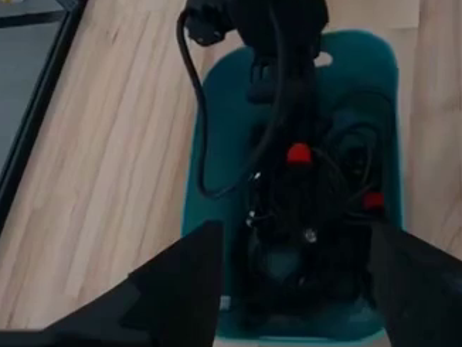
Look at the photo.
**How far apart are the fingertips and the teal plastic bin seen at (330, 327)?
Options: 12.3 in | 20.9 in**
12.3 in

